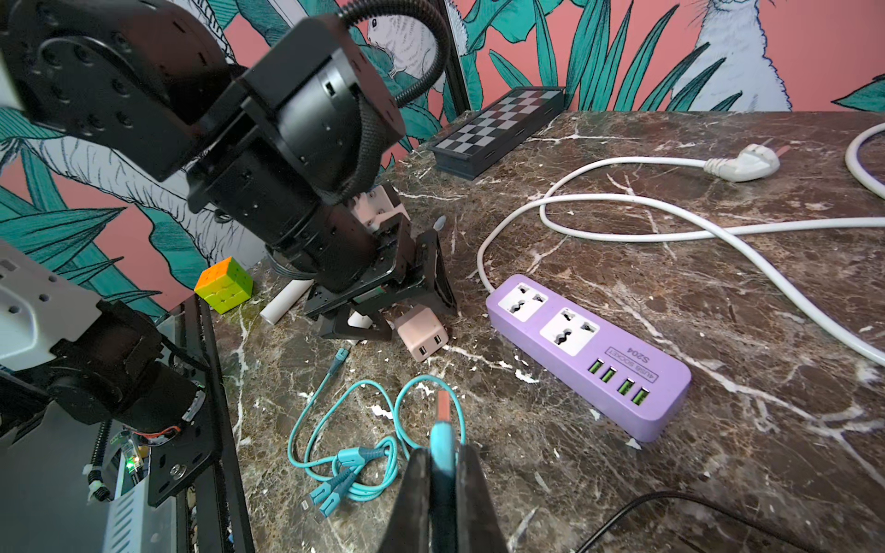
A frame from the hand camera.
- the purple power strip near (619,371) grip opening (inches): 2.2
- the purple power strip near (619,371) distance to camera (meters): 0.216
